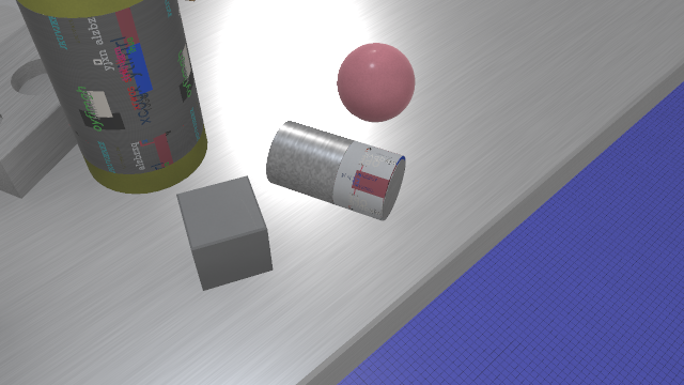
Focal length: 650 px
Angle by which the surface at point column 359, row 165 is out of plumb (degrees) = 69
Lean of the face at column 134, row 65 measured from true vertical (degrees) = 0
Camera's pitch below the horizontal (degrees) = 49
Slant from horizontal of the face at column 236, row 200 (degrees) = 0
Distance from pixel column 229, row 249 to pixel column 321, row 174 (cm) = 6
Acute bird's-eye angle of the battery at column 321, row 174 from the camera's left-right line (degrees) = 24
